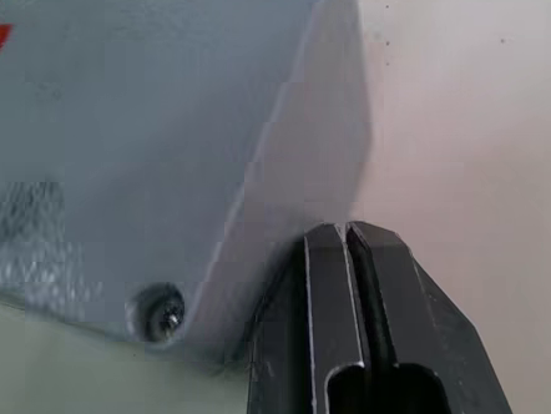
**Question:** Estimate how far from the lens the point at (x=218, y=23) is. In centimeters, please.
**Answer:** 8.3 cm

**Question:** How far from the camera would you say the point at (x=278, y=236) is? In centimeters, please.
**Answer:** 7.6 cm

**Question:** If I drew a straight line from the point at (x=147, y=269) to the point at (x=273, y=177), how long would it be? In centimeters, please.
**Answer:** 2.3 cm

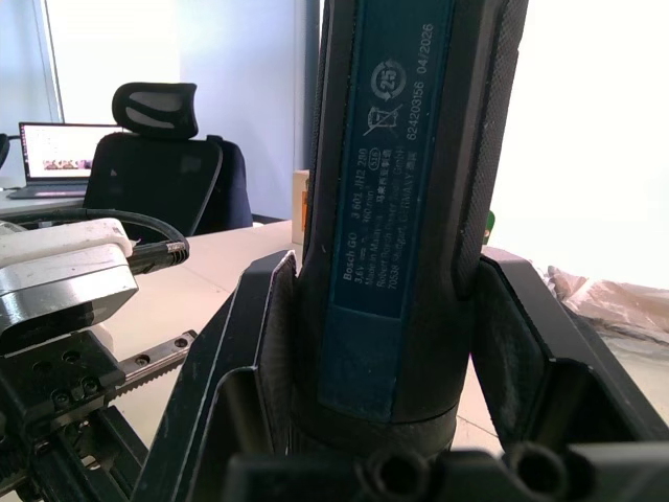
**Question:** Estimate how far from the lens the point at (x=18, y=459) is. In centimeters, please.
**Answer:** 14.6 cm

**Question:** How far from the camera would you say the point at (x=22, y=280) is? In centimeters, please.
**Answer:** 11.2 cm

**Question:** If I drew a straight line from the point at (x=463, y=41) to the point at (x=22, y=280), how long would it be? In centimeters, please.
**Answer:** 12.4 cm

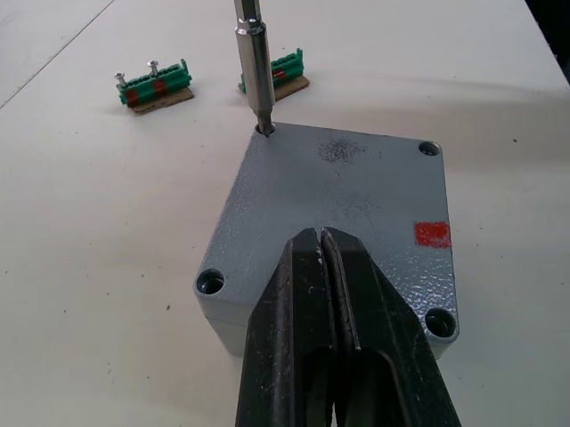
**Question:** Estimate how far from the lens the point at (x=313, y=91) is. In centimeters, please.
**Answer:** 24.6 cm

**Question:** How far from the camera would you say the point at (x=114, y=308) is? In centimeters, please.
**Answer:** 15.3 cm

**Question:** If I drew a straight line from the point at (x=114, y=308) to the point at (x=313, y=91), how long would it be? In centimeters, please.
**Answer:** 18.4 cm

